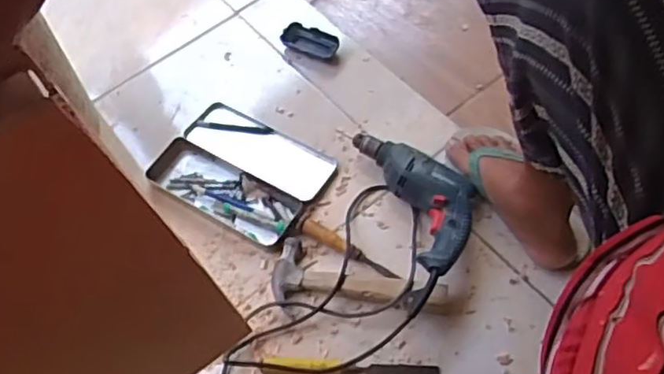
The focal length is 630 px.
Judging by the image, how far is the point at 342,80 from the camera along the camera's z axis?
44.27 inches

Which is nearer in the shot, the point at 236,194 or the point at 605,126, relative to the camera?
the point at 605,126

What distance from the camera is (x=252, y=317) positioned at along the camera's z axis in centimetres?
89.9

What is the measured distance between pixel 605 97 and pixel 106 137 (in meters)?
0.896

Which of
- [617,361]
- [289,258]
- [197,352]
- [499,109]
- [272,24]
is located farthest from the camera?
[272,24]

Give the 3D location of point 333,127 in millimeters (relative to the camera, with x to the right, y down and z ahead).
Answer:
(3, -102, 1069)

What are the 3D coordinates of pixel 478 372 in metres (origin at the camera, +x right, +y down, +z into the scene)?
(0.198, 0.251, 0.849)

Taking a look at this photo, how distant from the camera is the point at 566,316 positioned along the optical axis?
509mm

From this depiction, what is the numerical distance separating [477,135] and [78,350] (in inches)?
26.12

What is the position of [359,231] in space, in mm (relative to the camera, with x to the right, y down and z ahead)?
(43, 68, 966)

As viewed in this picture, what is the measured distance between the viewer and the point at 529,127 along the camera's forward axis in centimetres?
64.9

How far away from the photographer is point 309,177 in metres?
1.013

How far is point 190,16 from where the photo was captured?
4.018 feet

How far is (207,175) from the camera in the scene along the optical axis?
1036mm

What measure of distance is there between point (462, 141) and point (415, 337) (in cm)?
33.0

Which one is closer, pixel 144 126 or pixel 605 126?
pixel 605 126

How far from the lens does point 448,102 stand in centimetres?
111.3

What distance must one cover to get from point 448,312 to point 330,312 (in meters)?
0.168

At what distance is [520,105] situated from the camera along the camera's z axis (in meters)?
0.628

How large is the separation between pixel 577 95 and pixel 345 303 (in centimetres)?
48.2

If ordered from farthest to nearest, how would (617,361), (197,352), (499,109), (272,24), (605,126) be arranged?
(272,24) → (499,109) → (197,352) → (605,126) → (617,361)

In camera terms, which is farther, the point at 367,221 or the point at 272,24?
the point at 272,24

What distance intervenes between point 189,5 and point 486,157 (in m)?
0.650
